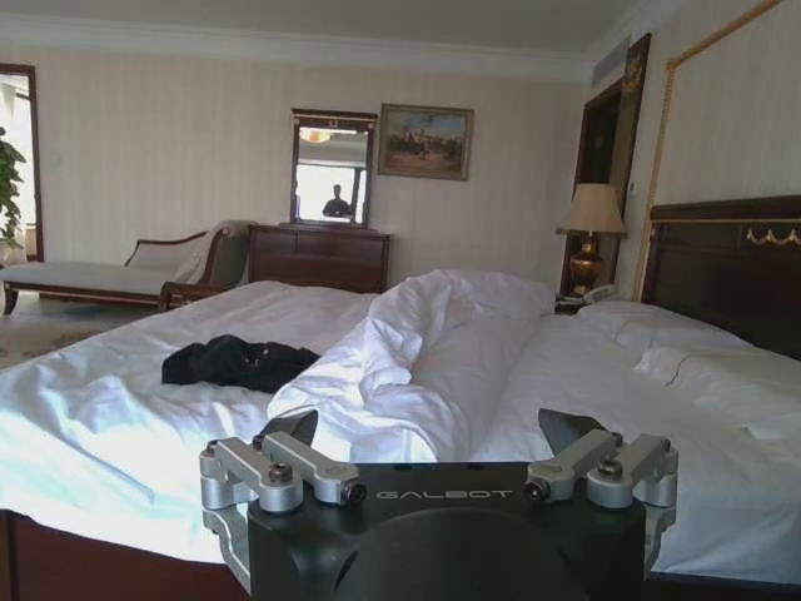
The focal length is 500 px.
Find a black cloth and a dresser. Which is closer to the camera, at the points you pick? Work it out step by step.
Black cloth: pixel (227, 362), depth ≈ 112.4 cm
Dresser: pixel (302, 256), depth ≈ 396.4 cm
Comparison: 112.4 < 396.4
Closer to the camera: black cloth
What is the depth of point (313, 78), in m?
4.162
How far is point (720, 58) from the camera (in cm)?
221.4
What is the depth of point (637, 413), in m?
1.217
